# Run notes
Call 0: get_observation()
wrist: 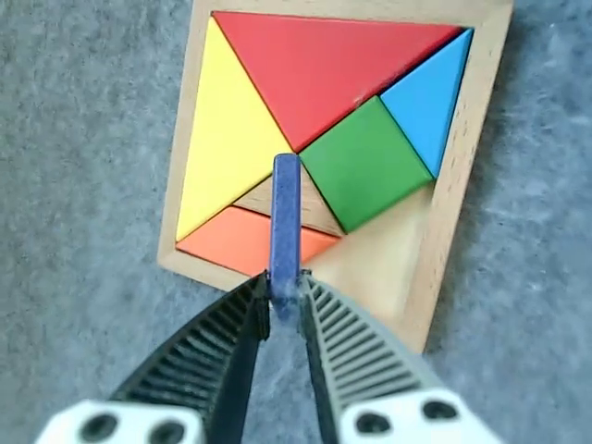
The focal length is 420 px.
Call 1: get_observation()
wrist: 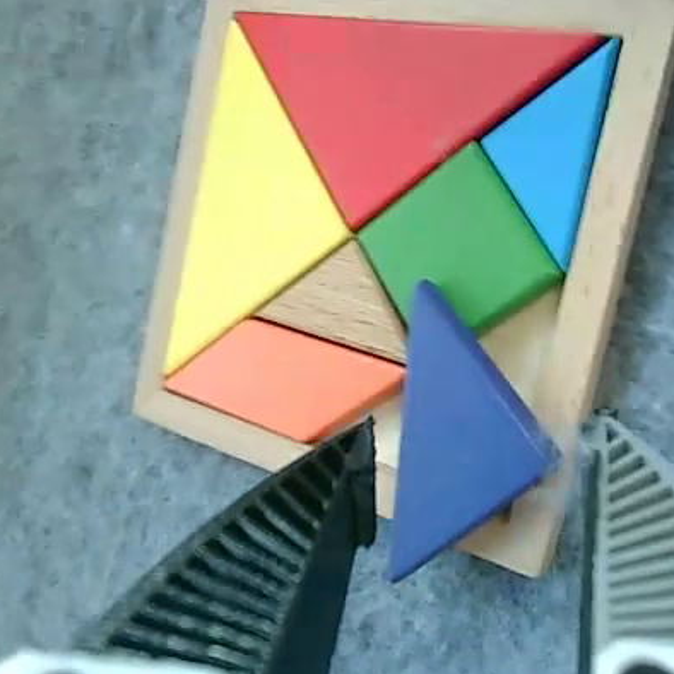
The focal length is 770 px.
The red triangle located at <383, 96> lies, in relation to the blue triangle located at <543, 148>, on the left side of it in the image.
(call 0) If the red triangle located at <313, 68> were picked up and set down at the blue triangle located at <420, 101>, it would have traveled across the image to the right.
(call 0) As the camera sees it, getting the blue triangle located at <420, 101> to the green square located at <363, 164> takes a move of 18 mm to the left, 20 mm down and 8 mm forward.
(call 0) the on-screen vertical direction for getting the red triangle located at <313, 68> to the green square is down
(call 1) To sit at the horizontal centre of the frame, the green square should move left.
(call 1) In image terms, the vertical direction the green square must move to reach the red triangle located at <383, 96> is up.
